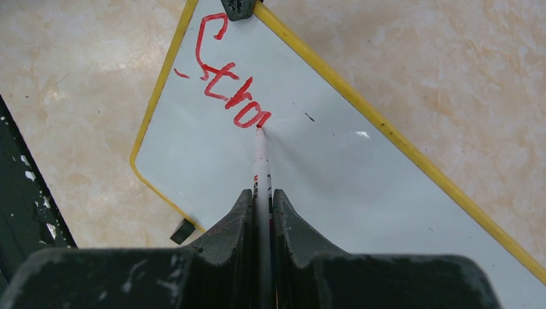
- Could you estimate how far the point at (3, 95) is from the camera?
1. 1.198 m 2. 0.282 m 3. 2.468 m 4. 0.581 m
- 2
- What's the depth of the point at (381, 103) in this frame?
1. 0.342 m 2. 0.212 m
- 1
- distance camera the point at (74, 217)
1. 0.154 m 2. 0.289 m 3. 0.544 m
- 2
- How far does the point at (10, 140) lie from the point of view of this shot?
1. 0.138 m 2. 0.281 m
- 2
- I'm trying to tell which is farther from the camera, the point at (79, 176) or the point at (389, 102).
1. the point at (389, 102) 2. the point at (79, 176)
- 1
